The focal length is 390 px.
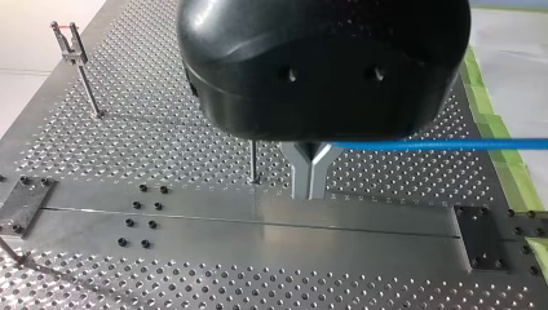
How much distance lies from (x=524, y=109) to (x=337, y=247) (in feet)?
1.59

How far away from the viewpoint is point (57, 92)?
72.1cm

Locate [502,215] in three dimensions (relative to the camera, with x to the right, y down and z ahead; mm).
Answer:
(319, 73, 560)

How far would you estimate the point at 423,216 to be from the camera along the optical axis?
0.56m

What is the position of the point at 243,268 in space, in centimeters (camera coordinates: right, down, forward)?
(-4.2, 13.1, 49.5)

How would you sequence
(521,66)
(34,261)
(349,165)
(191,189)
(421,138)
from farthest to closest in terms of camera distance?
(521,66) → (421,138) → (349,165) → (191,189) → (34,261)

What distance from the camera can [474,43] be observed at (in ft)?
2.92

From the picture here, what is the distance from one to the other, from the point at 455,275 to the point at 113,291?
41.9 cm

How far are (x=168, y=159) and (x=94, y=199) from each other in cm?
12.0

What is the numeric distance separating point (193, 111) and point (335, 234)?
0.34 meters

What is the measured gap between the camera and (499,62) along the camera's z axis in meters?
0.84

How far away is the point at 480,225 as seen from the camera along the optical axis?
0.54 meters

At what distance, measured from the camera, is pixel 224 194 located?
1.878 feet

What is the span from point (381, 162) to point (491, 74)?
0.38 m

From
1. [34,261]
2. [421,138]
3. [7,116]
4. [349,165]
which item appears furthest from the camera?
[7,116]

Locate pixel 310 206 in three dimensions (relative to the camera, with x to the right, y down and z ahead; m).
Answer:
(0.048, 0.061, 0.563)

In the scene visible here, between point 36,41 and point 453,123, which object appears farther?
point 36,41

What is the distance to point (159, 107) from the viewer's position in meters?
0.70

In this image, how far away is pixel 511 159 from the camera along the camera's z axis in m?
0.64

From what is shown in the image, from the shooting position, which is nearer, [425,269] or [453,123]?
[425,269]

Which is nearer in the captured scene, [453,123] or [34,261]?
[34,261]

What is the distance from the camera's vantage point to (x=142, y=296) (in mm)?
465

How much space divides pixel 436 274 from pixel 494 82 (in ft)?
1.58
